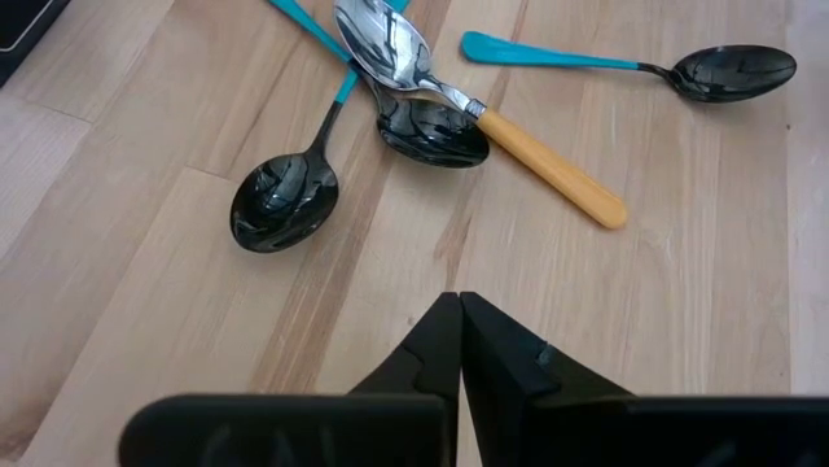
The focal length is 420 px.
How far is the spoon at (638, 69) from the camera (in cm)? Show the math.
Real size ≈ 18.3 cm
Opposite edges: (476, 62), (790, 76)
Size in pixels = √((790 − 476)² + (76 − 62)²) = 314 px
Depth = focal length × real size ÷ size in pixels = 420 × 18.3 ÷ 314 = 24.5 cm
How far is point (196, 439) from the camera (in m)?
0.036
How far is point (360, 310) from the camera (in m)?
0.192
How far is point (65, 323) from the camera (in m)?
0.171
